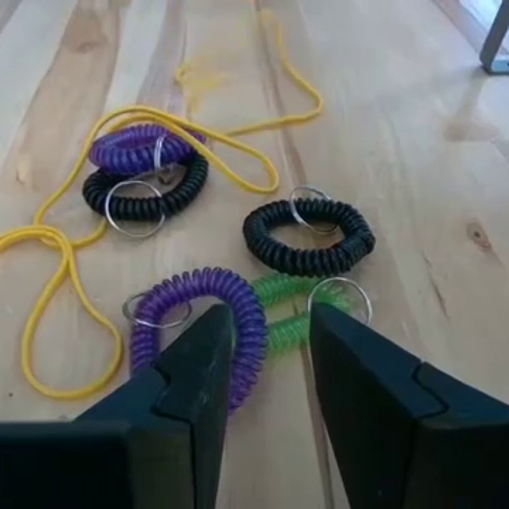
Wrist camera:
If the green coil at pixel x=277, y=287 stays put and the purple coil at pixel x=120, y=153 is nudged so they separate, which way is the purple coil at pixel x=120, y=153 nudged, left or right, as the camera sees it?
left
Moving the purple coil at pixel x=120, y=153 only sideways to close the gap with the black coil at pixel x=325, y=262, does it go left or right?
right
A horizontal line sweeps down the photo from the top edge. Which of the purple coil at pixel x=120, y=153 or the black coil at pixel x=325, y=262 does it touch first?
the purple coil
